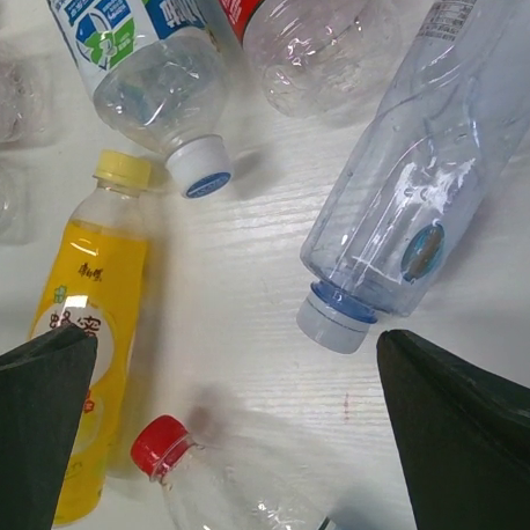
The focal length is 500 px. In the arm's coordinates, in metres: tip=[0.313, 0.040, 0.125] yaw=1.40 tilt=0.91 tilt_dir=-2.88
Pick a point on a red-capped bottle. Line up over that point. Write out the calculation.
Red-capped bottle: at (218, 492)
Where the gripper would land: (321, 300)
Gap right in the picture: about -0.058 m
Gap up in the picture: about -0.106 m
Picture right, in the arm's axes = (cos(yaw), sin(yaw)) = (cos(1.40), sin(1.40)) = (0.170, 0.985)
Picture up, in the arm's axes = (-sin(yaw), cos(yaw)) = (-0.985, 0.170)
Move = gap right * picture right + gap up * picture up = -0.058 * (0.170, 0.985) + (-0.106) * (-0.985, 0.170) = (0.095, -0.075) m
New position = tip + move = (0.313, 0.040) + (0.095, -0.075) = (0.408, -0.035) m
Length of the move = sqrt(0.095^2 + (-0.075)^2) = 0.121 m
Already lined up (within 0.02 m)? 0.121 >= 0.02, so no
